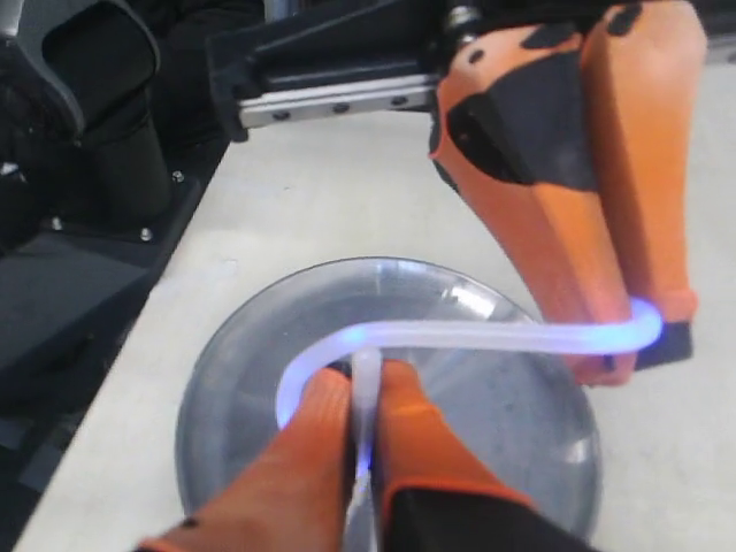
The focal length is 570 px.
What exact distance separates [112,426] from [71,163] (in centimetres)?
19.1

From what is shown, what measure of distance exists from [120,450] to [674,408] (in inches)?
14.81

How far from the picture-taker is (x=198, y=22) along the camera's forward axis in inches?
39.87

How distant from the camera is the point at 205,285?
458 mm

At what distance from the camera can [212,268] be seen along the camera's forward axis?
1.549 ft

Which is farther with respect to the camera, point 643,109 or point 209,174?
point 209,174

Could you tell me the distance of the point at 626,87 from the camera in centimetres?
12.1

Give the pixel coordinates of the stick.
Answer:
[460,336]

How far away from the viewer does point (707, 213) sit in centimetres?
56.8

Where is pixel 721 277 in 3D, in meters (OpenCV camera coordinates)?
(0.313, 0.022, 0.505)

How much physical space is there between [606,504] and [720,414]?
0.12 metres

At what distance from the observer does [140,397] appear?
38.2cm

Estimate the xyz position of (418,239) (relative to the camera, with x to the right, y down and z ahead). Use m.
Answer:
(0.046, -0.011, 0.513)

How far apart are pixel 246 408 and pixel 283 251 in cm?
15.6

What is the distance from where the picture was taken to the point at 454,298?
44.5cm

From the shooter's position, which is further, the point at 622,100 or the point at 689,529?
the point at 689,529

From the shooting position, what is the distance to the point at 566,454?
368 millimetres

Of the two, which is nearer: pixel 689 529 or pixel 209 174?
pixel 689 529
